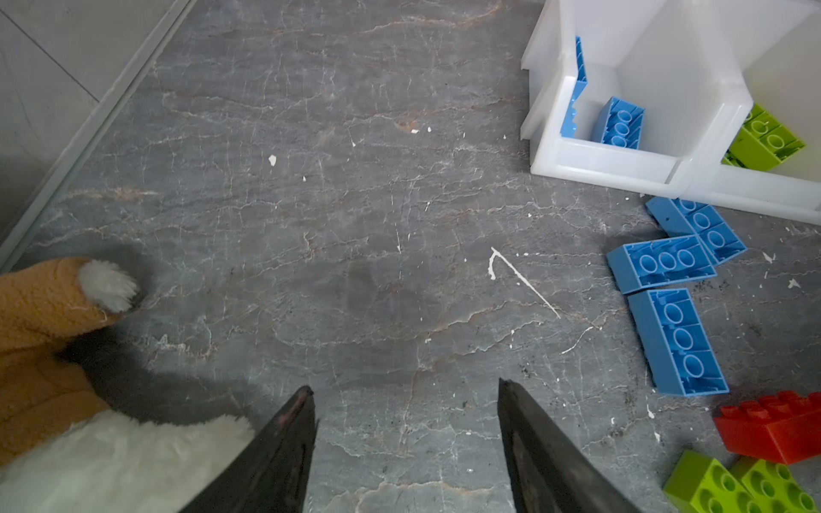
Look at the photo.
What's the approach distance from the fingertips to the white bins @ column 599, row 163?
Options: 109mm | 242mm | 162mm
162mm
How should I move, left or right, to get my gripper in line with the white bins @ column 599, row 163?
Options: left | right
right
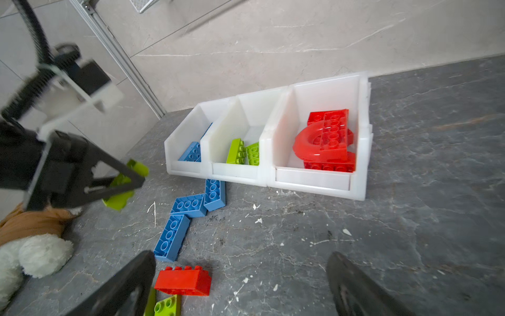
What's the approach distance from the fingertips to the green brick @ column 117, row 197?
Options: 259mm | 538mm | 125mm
125mm
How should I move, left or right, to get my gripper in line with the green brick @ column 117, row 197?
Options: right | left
left
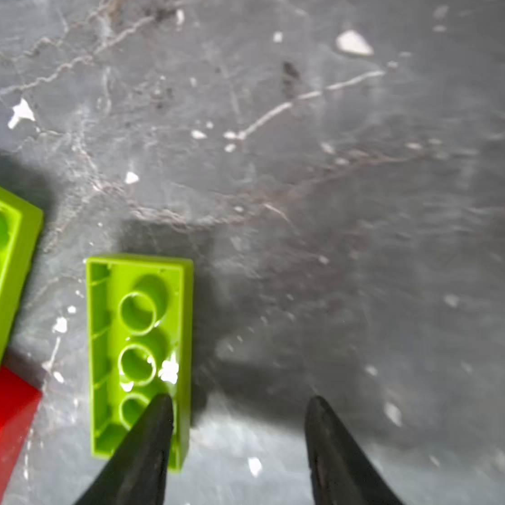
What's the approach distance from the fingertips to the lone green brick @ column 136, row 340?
11mm.
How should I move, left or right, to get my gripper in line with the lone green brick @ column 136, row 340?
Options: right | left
left
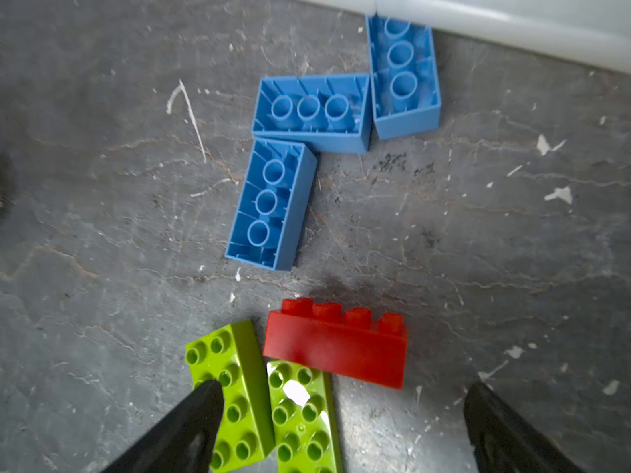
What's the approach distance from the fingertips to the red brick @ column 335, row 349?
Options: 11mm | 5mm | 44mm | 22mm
22mm
